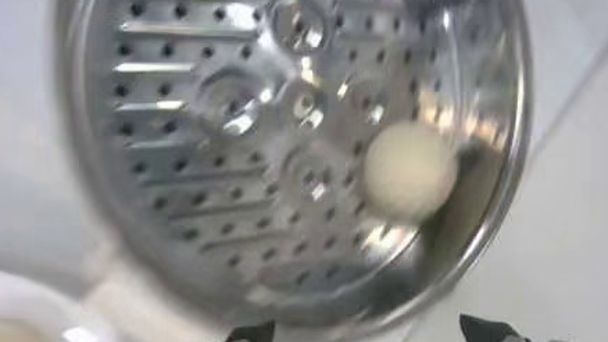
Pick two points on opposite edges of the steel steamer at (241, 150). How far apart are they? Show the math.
Actual size ≈ 28.8 cm
Endpoints: (78, 150), (525, 150)
Size in pixels = 525 - 78 = 447 px
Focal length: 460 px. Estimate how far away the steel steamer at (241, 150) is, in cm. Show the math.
Distance from the camera = focal length · actual size / size in pixels = 460 · 28.8 / 447 = 29.6 cm
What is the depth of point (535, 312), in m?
0.559
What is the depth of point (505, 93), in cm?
33.6
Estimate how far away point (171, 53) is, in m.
0.280
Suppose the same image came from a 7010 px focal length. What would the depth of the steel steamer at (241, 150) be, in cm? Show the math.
Distance from the camera = focal length · actual size / size in pixels = 7010 · 28.8 / 447 = 451.7 cm
